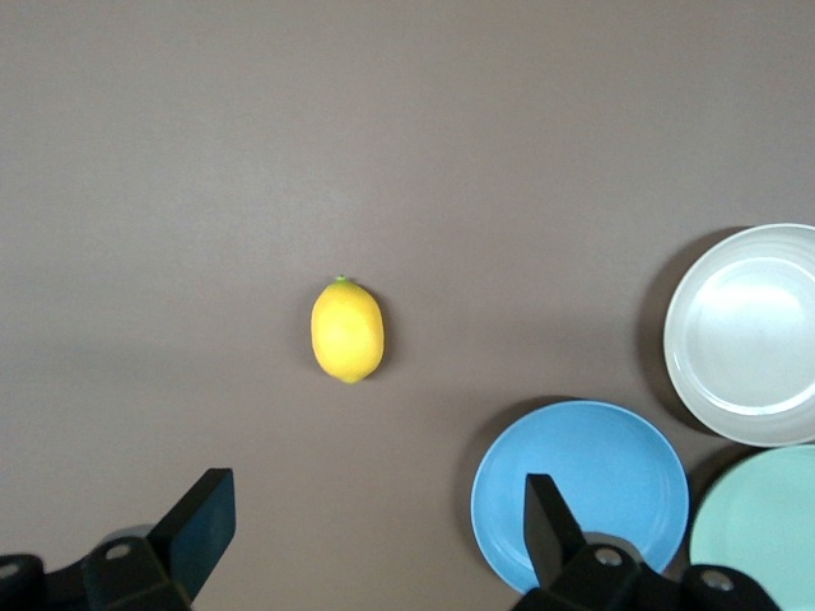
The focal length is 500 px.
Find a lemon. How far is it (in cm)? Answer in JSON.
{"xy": [347, 317], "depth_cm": 39.9}
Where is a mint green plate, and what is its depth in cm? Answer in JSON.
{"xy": [754, 525], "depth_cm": 46.1}
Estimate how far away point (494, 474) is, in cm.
46.0
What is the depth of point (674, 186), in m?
0.44
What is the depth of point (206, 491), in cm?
13.2
